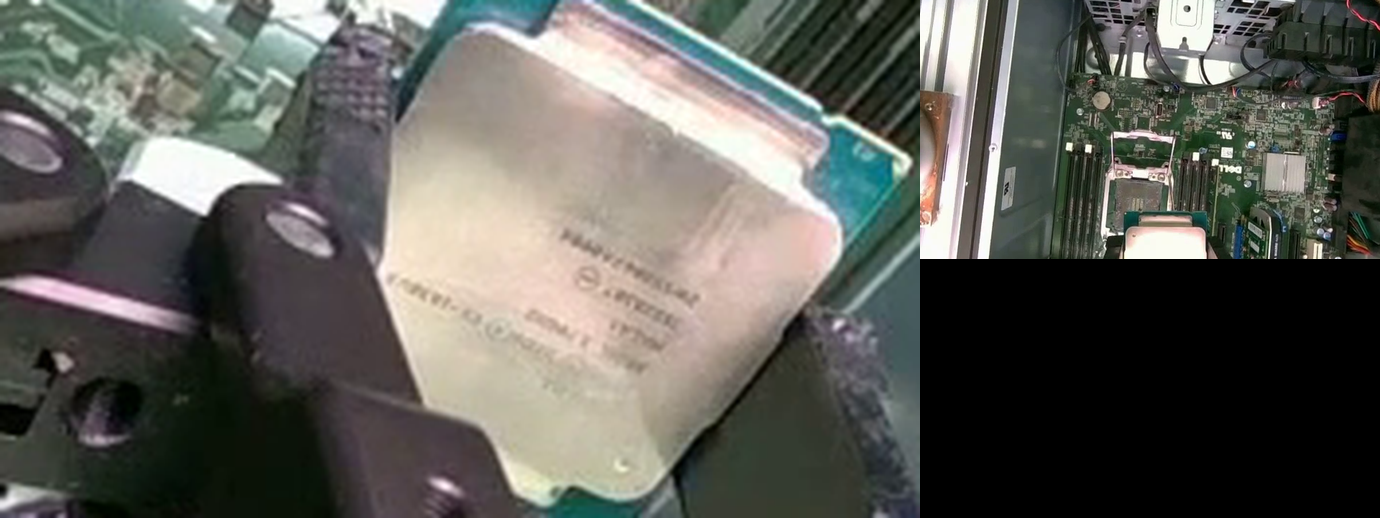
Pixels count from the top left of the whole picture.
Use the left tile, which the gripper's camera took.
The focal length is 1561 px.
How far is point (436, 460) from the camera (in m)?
0.09
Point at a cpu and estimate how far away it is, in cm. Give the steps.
Position in the image: (620, 256)
Edges: (396, 110), (761, 360)
Size in pixels = √((761 - 396)² + (360 - 110)²) = 442 px
Physical size ≈ 4.3 cm
Depth = focal length × physical size / size in pixels = 1561 × 4.3 / 442 = 15.2 cm
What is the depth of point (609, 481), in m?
0.16
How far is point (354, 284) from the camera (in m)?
0.11
